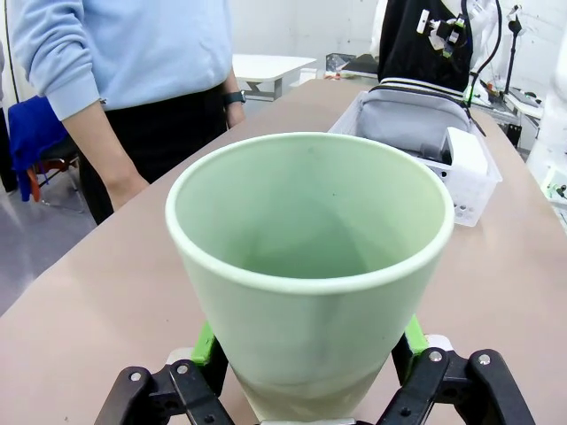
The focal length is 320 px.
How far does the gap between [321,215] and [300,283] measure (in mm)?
63

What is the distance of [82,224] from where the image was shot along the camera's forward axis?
5.772 ft

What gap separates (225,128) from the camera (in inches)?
27.22

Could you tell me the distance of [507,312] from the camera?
0.807 ft

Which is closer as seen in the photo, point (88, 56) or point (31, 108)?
point (88, 56)

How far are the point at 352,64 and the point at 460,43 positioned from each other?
42.58 inches

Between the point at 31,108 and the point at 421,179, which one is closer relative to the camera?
the point at 421,179

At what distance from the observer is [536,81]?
218.1 cm

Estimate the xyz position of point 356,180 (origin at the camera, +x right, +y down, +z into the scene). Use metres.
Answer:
(0.025, -0.013, 0.110)

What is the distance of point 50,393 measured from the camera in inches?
6.62

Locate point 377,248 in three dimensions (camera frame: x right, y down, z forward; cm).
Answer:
(3.5, 1.2, 11.6)

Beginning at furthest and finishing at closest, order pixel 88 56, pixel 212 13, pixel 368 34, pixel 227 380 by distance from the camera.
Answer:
pixel 368 34, pixel 212 13, pixel 88 56, pixel 227 380

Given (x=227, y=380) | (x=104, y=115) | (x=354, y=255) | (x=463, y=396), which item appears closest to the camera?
(x=463, y=396)

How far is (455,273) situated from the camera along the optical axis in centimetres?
29.1

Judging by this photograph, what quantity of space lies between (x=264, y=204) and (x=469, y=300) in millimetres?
247

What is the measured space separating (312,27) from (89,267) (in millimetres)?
3249

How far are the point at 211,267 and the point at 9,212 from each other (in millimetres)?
2764

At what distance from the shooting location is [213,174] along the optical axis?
100 mm

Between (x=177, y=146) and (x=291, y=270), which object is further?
(x=177, y=146)

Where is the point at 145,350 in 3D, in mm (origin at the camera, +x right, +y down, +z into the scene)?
(-105, 101, 215)

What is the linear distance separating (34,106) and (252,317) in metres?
2.50

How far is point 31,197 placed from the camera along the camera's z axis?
6.554 feet

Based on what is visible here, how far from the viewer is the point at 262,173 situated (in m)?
0.11
